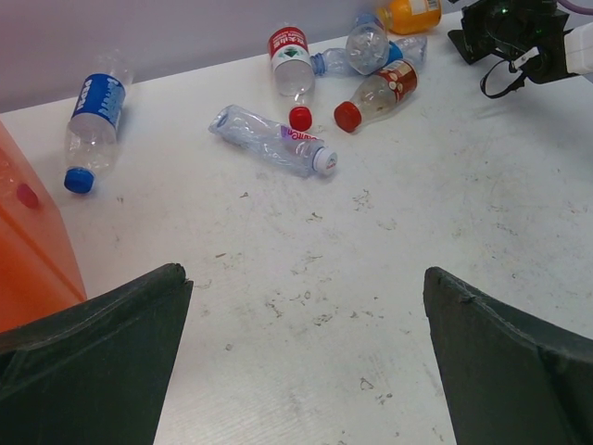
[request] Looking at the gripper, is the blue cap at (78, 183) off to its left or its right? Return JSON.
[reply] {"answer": "left"}
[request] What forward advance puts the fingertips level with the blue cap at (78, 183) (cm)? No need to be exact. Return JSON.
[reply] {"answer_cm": 26}
